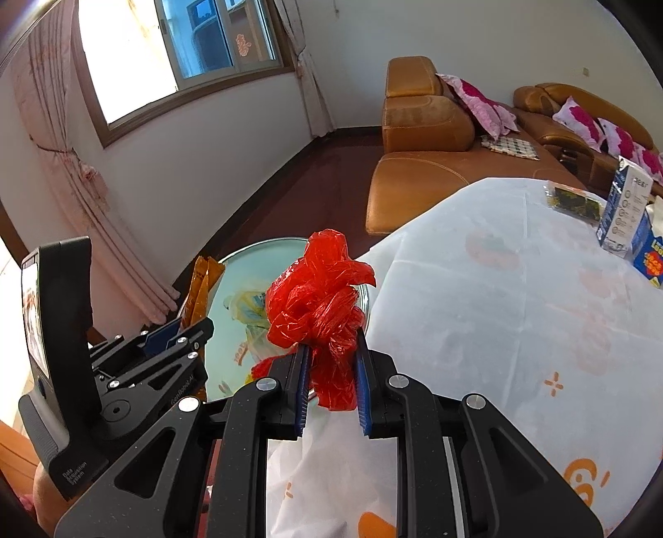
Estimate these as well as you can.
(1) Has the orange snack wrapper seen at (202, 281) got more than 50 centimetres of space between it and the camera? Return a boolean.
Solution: false
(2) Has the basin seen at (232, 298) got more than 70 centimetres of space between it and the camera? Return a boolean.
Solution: false
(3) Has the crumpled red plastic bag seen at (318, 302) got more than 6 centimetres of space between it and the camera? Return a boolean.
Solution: true
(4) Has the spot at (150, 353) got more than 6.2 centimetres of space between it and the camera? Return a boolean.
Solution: true
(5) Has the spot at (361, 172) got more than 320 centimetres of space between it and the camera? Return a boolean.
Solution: false
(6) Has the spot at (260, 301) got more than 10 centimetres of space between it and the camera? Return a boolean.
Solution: true
